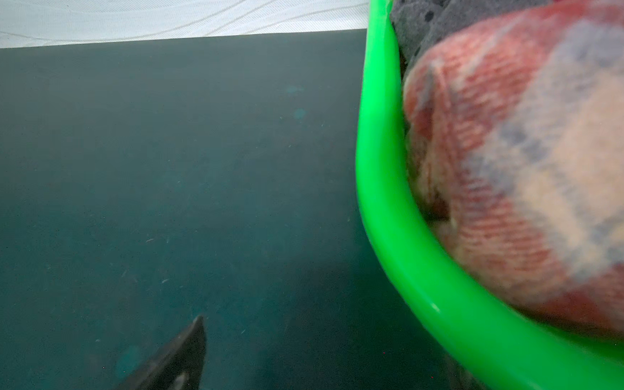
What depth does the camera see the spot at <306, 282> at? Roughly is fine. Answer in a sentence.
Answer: In this image, the depth of the spot at <306, 282> is roughly 6 in.
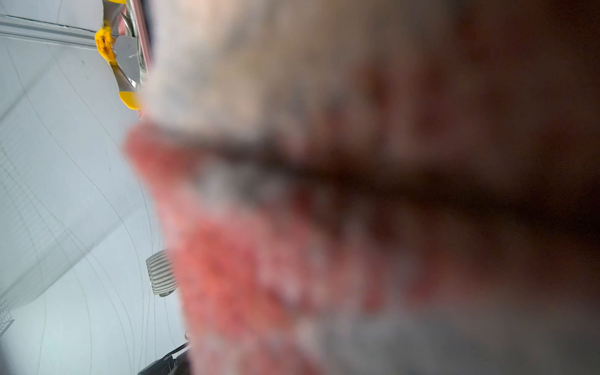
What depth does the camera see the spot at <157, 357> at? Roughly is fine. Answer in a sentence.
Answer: In this image, the depth of the spot at <157, 357> is roughly 27 in.
